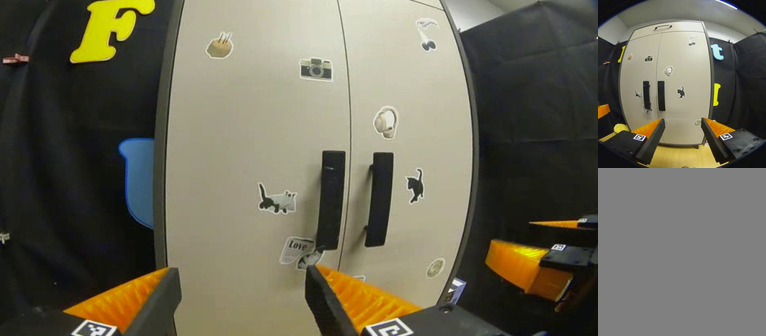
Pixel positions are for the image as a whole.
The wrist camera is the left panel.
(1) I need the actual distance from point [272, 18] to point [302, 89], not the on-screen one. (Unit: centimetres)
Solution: About 14.0 cm, straight-line.
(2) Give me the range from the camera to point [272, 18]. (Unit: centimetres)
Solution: 33.6 cm or so.
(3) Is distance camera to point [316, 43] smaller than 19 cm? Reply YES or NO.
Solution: NO
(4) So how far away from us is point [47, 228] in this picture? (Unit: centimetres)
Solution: 55.6 cm from the camera.
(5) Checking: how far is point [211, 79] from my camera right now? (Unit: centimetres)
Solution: Looks like 32.2 cm.
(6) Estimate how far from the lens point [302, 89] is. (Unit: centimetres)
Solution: Close to 34.8 cm.
